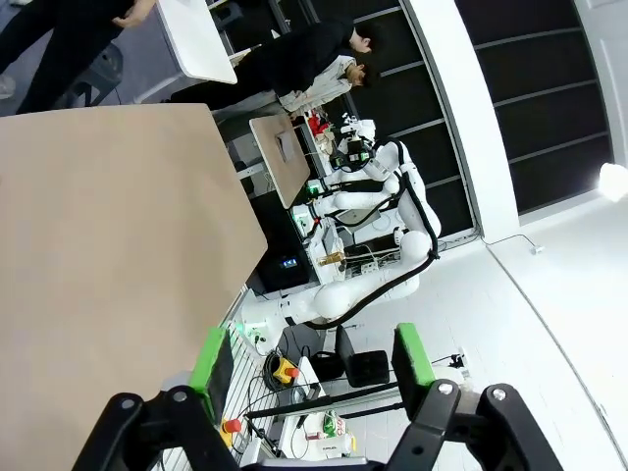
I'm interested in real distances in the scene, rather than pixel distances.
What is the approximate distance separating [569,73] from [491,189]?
2335 millimetres

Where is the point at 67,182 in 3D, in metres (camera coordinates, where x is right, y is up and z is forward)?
(-0.430, 0.105, 0.514)

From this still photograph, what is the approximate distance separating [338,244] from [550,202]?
408.1 centimetres

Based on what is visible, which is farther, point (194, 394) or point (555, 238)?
point (555, 238)

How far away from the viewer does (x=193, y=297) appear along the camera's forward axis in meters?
0.800

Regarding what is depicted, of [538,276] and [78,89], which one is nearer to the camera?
[78,89]

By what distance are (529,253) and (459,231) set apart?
4.014 feet

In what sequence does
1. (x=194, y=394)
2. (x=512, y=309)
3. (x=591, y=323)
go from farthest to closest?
(x=512, y=309) > (x=591, y=323) > (x=194, y=394)

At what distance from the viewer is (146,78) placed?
7.351 feet

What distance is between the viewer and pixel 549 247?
405.0cm

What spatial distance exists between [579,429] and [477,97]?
4.035 metres

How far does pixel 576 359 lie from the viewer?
2478mm

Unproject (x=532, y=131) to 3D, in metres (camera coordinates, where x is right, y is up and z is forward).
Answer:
(3.217, 1.611, 4.351)

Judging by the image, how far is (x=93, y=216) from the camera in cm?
56.3

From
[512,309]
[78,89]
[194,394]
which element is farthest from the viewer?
[512,309]

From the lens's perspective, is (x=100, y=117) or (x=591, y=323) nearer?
(x=100, y=117)

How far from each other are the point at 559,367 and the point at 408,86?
12.661 feet

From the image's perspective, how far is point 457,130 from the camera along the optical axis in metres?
4.344

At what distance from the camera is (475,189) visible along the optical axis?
4621mm

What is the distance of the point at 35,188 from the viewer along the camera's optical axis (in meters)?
0.442

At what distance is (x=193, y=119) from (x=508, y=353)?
3.366m

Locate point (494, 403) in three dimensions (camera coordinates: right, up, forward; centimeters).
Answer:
(5.3, -4.8, 8.8)

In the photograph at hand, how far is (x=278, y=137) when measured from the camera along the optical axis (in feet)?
7.912
